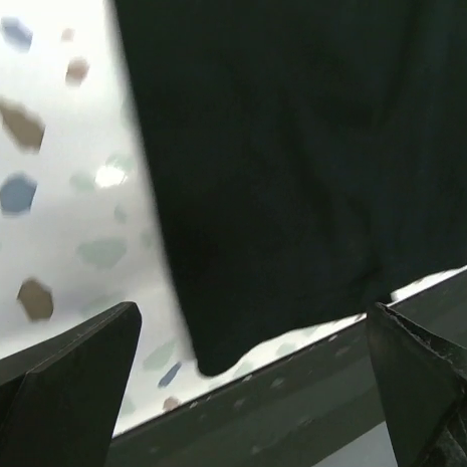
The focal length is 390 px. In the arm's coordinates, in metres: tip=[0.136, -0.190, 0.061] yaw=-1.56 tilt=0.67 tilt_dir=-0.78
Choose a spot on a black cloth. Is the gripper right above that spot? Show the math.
Black cloth: at (311, 128)
Spot straight below the gripper: (199, 256)
Error right in the picture ≈ 0.064 m
Error up in the picture ≈ 0.057 m
Picture right, in the arm's axes = (cos(yaw), sin(yaw)) = (cos(-1.56), sin(-1.56)) = (0.011, -1.000)
Picture up, in the arm's axes = (-sin(yaw), cos(yaw)) = (1.000, 0.011)
Move = error right × picture right + error up × picture up = 0.064 × (0.011, -1.000) + 0.057 × (1.000, 0.011) = (0.058, -0.063) m
Goal = tip + move = (0.136, -0.190) + (0.058, -0.063) = (0.194, -0.253) m
Length of the move = √(0.058² + (-0.063)²) = 0.086 m
Lined up (within 0.02 m)? 0.086 ≥ 0.02, so no
